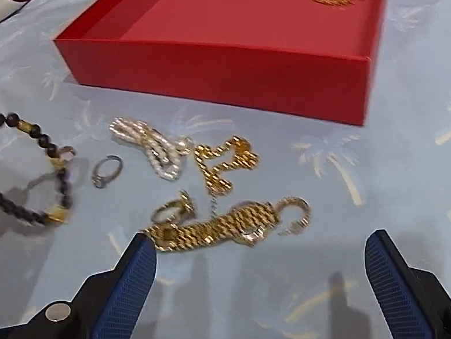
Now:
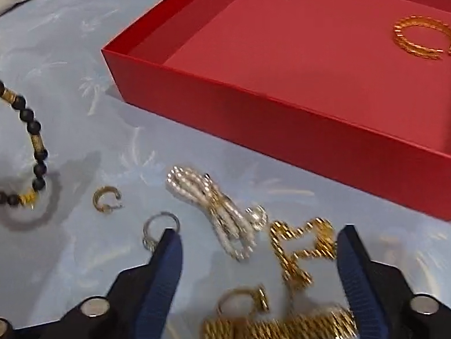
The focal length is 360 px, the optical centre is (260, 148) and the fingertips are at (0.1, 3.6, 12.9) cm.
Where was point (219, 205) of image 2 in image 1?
[151, 139]
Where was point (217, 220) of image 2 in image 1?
[151, 152]
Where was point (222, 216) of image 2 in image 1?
[154, 147]
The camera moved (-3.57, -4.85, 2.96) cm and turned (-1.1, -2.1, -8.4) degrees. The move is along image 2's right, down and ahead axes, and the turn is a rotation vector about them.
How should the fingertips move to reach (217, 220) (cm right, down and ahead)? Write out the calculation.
In image 1: (151, 152)
Lens distortion: small
Corrected for the turn = (151, 152) rotated by (1.1, 2.1, 8.4) degrees = (166, 130)
Shift in y = 130 − 220 = -90 px
Pixels from centre = 130 − 148 = -18 px
Depth = (focal length × move down − pixels from centre × move ahead) / shift = (360 × (-4.85) − (-18) × 2.96) / (-90) = (-1746 − (-53.28)) / (-90) = -1692.72 / (-90) = 18.8 cm
Right of the camera = (x − centre x) × depth / focal length = (217 − 260) × 18.8 / 360 = -2.2 cm
Down from the camera = (y − centre y) × depth / focal length = (220 − 148) × 18.8 / 360 = 3.8 cm
From the fingertips = (right, down, depth) − fingertips = (-2.2, 3.8, 18.8) − (0.1, 3.6, 12.9) = (-2.3, 0.2, 5.9) cm
If I closed now, would that point be between the fingertips? no
